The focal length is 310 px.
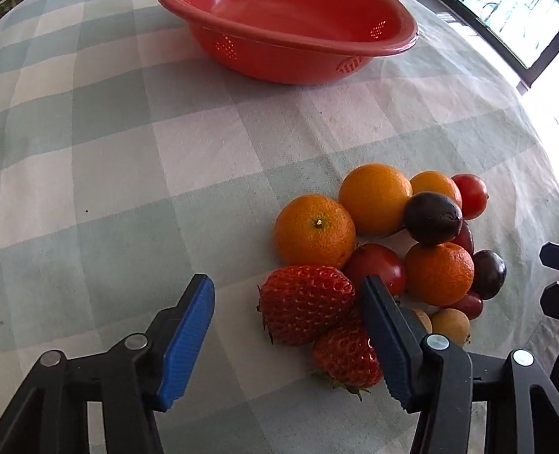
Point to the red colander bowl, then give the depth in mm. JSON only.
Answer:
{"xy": [285, 17], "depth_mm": 240}

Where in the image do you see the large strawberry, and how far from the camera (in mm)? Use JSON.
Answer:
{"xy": [305, 303], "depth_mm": 117}

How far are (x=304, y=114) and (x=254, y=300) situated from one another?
0.12 metres

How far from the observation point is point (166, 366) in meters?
0.07

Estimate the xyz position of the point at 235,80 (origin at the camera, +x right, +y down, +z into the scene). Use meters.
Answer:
(-0.031, -0.101, 0.195)

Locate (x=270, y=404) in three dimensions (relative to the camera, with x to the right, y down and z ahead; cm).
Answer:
(-0.4, 8.0, 12.3)

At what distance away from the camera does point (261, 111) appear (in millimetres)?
189

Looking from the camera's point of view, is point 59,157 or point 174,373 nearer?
point 174,373

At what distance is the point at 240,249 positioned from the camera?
151 mm

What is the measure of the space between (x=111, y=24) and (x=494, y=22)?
2.68 meters

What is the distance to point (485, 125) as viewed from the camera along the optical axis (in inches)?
9.54

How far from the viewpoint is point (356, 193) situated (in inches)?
5.72

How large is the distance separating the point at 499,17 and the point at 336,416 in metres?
2.75

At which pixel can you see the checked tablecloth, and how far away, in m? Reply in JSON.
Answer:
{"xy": [95, 162], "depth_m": 0.151}

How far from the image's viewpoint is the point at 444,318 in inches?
5.33

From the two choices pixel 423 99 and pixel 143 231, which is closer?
pixel 143 231

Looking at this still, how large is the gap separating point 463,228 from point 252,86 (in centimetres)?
16.6

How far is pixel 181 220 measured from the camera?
5.92 inches

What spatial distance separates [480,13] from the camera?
5.335 feet

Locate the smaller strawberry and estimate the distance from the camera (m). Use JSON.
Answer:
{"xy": [348, 357], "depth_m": 0.110}

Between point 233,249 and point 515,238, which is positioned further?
point 515,238
